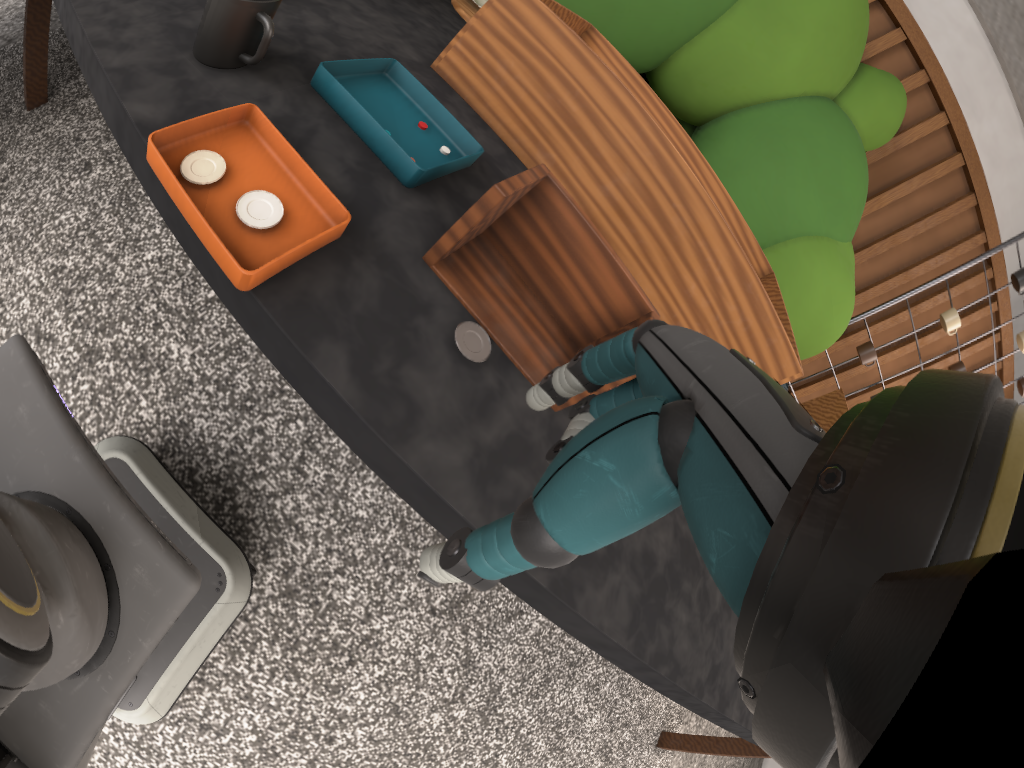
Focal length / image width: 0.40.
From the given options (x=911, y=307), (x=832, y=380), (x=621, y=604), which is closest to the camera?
(x=621, y=604)

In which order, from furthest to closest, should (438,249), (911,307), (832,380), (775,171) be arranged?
(832,380) → (911,307) → (775,171) → (438,249)

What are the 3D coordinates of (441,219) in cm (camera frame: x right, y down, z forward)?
(-8.1, -18.8, 44.3)

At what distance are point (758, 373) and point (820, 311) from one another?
1573 millimetres

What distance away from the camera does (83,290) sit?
0.631 meters

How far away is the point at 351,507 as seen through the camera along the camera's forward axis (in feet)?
3.294

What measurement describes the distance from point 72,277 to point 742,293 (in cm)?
154.0

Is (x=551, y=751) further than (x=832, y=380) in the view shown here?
No

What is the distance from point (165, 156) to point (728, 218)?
3.806 ft

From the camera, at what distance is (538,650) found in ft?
3.966

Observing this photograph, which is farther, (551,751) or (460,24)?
(551,751)

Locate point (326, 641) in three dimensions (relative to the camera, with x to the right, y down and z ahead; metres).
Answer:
(-0.460, 0.639, 0.814)

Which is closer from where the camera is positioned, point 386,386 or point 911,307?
point 386,386

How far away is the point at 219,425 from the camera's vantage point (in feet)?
2.736

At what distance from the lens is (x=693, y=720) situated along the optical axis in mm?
1616

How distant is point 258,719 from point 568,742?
1095 mm

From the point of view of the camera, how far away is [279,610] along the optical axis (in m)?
0.772

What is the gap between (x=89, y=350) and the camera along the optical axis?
0.625m

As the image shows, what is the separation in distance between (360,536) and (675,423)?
108.7cm

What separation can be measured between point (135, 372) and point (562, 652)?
5.208ft

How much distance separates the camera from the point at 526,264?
0.478 metres

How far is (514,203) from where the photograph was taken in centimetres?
43.2

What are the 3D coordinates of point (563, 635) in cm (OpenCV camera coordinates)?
(18.7, 91.4, 130.1)
